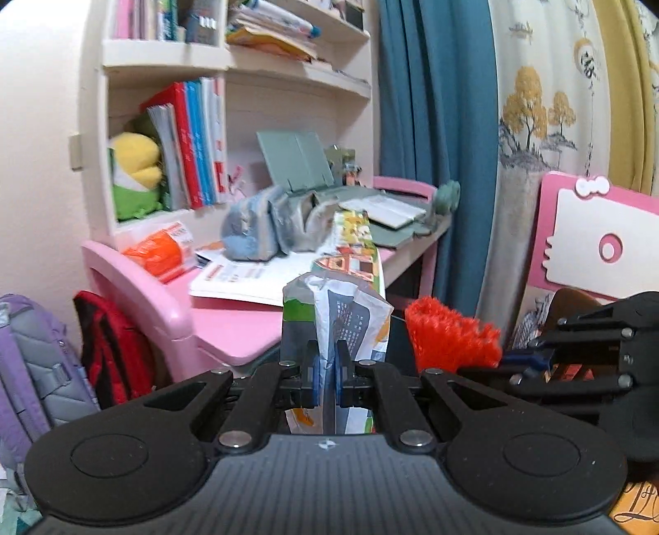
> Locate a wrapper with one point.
350,325
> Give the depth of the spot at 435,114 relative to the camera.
It's roughly 1.010 meters from the lens.
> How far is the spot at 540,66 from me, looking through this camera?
Depth: 0.693 meters.
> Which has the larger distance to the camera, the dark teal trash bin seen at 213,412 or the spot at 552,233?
I can't see the dark teal trash bin here.
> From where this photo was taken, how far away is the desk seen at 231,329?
Maybe 0.346 meters.
